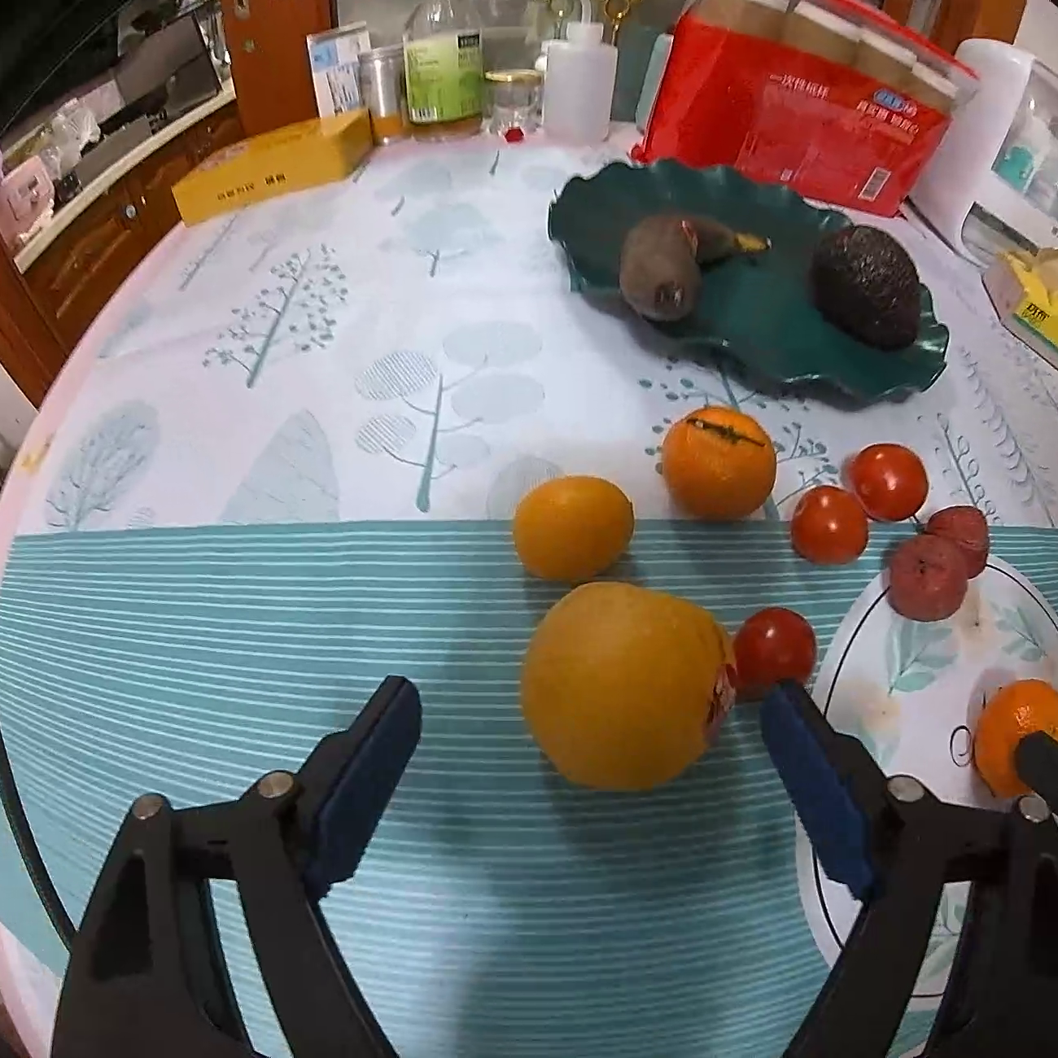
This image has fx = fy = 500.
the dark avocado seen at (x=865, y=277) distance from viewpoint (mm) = 192
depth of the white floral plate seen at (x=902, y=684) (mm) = 152
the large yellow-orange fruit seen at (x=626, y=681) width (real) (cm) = 4.7
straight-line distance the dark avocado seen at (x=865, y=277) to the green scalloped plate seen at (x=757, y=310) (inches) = 2.4
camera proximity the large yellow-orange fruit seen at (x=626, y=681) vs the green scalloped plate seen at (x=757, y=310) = large yellow-orange fruit
